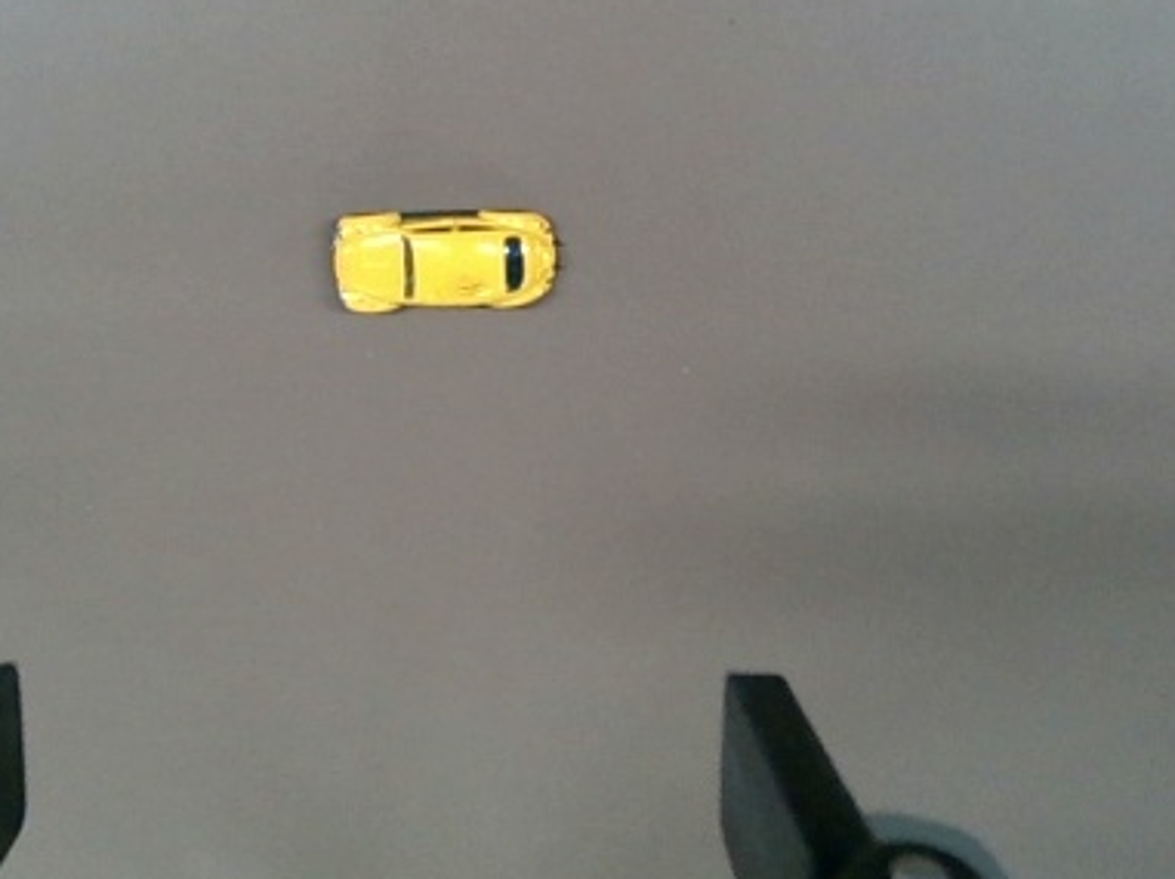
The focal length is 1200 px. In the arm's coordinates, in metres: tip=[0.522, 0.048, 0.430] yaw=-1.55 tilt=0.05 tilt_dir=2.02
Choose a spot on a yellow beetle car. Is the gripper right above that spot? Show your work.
Yellow beetle car: pixel (470, 257)
Going straight down, the gripper lands at: (470, 273)
Error right in the picture: about 0.000 m
Error up in the picture: about 0.008 m
Picture right, in the arm's axes = (cos(yaw), sin(yaw)) = (cos(-1.55), sin(-1.55)) = (0.021, -1.000)
Picture up, in the arm's axes = (-sin(yaw), cos(yaw)) = (1.000, 0.021)
Move = error right * picture right + error up * picture up = 0.000 * (0.021, -1.000) + 0.008 * (1.000, 0.021) = (0.008, 0.000) m
New position = tip + move = (0.522, 0.048) + (0.008, 0.000) = (0.530, 0.048) m
Distance to move = sqrt(0.008^2 + 0.000^2) = 0.008 m
Lined up (within 0.02 m)? 0.008 < 0.02, so yes
